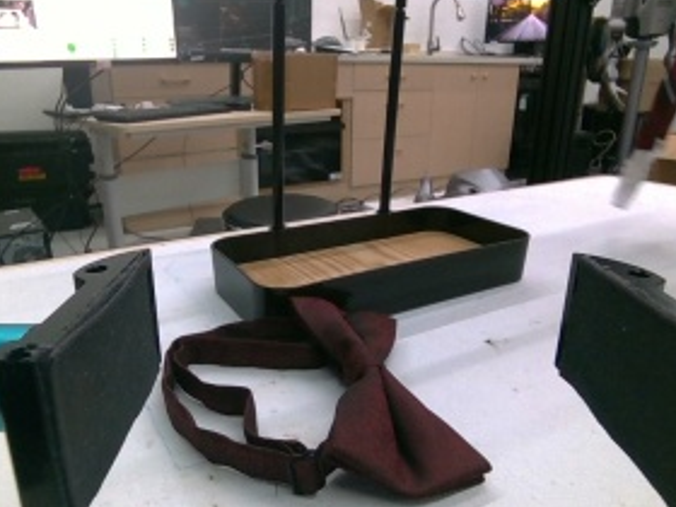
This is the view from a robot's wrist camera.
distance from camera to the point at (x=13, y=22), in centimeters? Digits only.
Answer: 135.7
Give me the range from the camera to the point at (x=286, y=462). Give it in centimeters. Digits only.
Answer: 17.3
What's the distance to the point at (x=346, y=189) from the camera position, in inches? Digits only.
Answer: 119.0
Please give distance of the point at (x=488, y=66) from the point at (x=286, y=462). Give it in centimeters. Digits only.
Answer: 349.7
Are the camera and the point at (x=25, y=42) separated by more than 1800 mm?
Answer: No
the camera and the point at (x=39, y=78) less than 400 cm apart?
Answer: Yes
